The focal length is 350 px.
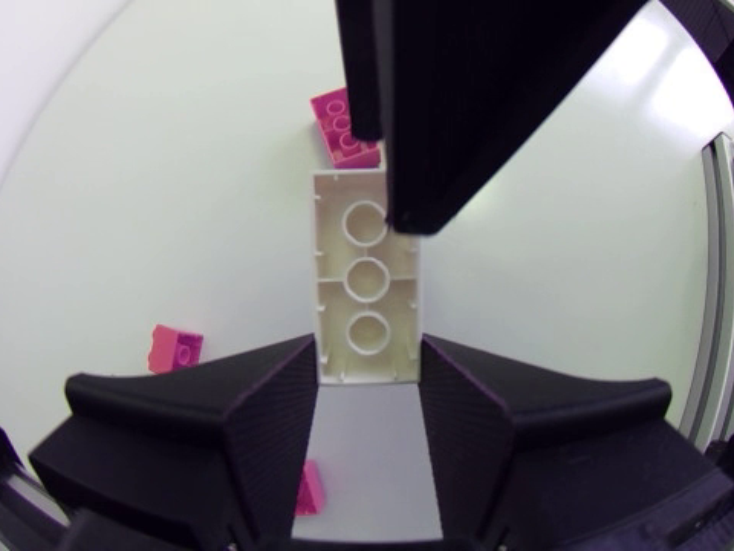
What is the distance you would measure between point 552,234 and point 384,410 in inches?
6.15

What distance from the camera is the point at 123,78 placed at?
29.8 centimetres

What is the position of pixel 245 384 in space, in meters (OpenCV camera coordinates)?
(-0.021, 0.019, 0.055)

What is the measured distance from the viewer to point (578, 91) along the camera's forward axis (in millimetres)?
232

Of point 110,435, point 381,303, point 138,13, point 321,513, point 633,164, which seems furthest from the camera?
point 138,13

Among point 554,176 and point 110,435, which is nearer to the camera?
point 110,435

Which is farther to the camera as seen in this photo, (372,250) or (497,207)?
(497,207)

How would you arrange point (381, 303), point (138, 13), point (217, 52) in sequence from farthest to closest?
point (138, 13) > point (217, 52) > point (381, 303)

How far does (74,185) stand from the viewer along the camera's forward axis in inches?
10.50

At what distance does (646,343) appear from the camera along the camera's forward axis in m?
0.184

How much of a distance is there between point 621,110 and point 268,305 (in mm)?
336

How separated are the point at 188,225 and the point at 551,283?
0.851 ft

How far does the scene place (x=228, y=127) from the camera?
0.832ft

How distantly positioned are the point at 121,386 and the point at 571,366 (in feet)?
0.742

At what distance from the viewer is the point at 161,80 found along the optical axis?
0.284 metres

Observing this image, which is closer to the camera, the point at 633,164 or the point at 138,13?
the point at 633,164

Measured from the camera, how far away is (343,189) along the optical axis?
0.101 meters

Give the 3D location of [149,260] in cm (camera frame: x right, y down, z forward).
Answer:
(-17.1, -0.8, 23.4)

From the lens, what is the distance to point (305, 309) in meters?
0.214

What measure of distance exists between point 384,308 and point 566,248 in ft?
0.547

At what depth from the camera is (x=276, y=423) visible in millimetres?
64

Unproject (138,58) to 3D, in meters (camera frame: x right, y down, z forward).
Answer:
(-0.291, -0.266, 0.303)

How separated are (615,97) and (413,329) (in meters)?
0.306
